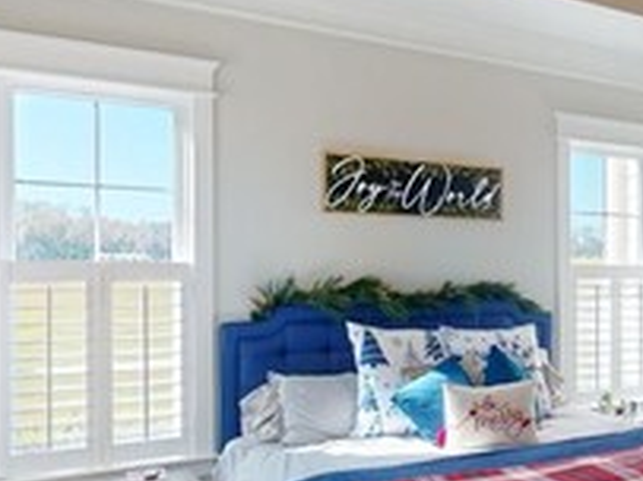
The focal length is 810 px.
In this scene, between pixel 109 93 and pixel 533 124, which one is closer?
pixel 109 93

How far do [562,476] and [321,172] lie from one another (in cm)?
210

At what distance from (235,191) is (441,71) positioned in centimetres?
131

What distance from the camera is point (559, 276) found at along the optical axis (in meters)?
4.70

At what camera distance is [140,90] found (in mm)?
4013

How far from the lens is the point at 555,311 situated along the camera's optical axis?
469 centimetres

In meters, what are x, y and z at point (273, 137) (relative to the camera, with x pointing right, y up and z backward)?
(-0.18, 0.50, -4.23)

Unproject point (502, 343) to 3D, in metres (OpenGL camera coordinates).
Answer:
(0.93, -0.53, -4.07)

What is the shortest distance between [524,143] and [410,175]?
775mm

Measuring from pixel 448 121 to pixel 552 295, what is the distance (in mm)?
1194

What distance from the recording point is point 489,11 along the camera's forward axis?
14.3 feet

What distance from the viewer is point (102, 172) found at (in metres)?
4.01

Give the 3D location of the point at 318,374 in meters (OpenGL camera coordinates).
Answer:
(0.02, -0.64, -4.01)

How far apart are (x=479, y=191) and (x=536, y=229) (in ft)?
1.46

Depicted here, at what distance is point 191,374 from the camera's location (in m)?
4.04

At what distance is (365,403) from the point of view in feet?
12.4

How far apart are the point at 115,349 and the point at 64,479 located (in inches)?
22.3

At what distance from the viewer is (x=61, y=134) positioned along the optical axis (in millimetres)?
3970

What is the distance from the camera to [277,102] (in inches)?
167
